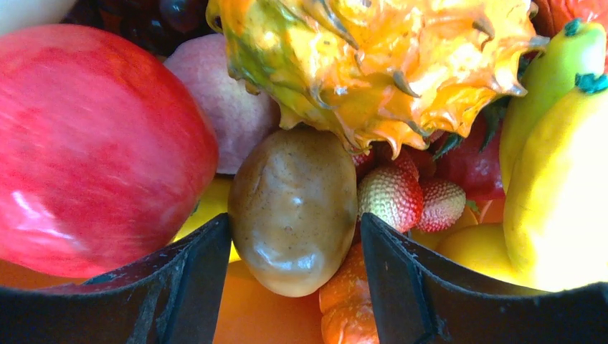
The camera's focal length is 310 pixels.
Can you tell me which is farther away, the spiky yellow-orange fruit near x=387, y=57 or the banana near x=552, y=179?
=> banana
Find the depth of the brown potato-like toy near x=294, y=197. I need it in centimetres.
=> 11.9
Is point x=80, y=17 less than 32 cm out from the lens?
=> yes
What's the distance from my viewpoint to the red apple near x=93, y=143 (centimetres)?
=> 7.7
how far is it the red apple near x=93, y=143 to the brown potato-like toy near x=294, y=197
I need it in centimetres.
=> 6.7
